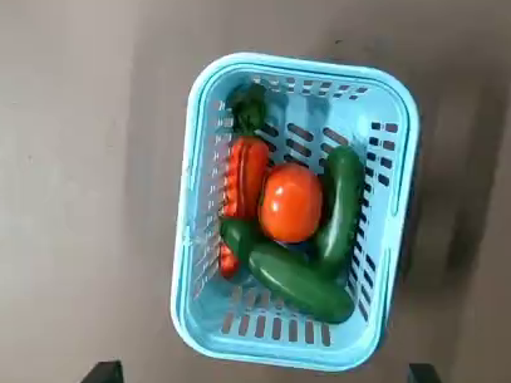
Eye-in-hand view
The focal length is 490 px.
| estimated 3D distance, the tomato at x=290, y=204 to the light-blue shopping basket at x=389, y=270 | 12.5 centimetres. |
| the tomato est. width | 6.6 centimetres. |
